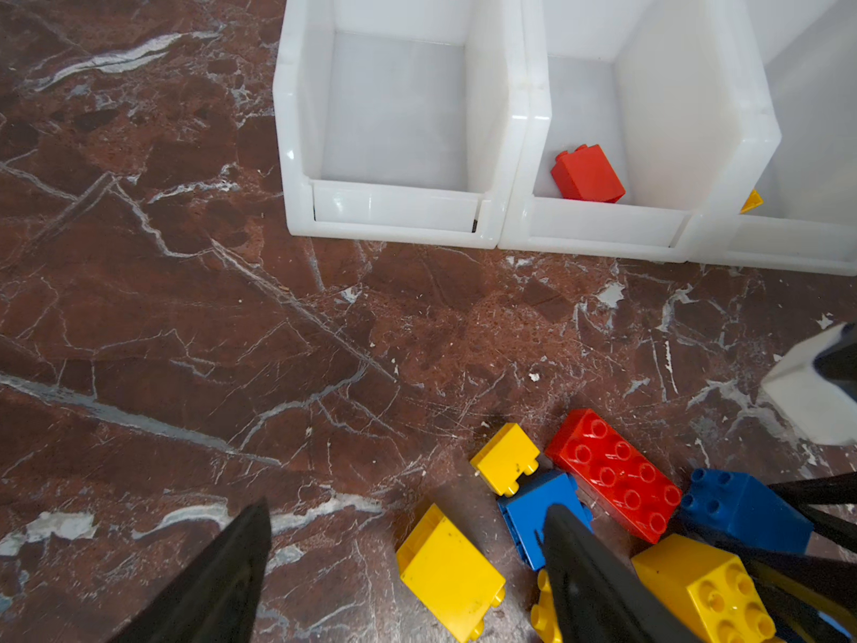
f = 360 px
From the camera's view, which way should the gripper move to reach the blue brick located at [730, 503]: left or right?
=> right
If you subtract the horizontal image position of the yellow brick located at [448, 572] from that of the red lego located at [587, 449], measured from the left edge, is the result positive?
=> yes
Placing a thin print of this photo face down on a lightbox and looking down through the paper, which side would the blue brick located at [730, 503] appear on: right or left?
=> left
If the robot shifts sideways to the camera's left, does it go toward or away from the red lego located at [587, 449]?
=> away from
